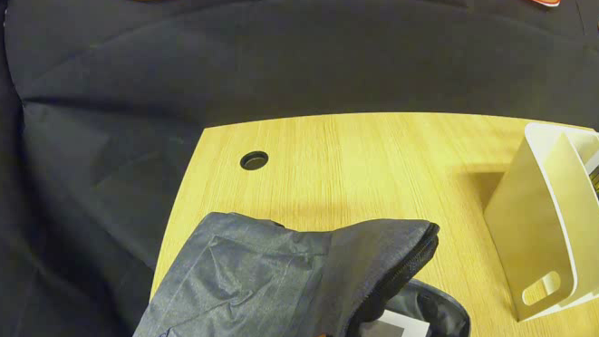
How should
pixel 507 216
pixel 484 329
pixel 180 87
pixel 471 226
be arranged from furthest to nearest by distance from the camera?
pixel 180 87, pixel 471 226, pixel 507 216, pixel 484 329

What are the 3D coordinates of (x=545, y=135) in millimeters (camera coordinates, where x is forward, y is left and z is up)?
(312, -353, 79)

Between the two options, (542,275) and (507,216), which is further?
(507,216)

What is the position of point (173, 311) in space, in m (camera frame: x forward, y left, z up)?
(0.327, 0.182, -0.210)

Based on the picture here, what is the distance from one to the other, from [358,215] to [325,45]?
359 mm

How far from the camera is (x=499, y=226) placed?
0.36m

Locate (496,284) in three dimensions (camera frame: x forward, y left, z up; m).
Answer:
(0.320, -0.289, -0.181)

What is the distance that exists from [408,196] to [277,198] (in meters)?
0.23

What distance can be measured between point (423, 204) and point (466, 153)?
7.52 inches

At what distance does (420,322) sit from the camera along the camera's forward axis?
0.964ft

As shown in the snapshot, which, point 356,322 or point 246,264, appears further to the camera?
point 246,264

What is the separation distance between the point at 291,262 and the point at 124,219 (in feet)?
1.95

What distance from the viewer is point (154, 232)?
756mm

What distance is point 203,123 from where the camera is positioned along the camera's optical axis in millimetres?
668

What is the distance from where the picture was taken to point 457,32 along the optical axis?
443 mm

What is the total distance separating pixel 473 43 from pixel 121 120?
31.84 inches

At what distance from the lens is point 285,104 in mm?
632

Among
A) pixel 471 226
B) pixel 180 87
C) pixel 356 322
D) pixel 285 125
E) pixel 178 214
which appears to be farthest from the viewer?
pixel 285 125

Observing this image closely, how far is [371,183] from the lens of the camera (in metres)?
0.50

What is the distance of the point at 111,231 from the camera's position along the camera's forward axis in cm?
69.2

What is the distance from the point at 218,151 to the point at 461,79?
562mm

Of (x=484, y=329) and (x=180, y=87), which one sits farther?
(x=180, y=87)

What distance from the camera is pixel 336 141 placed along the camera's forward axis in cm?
59.7
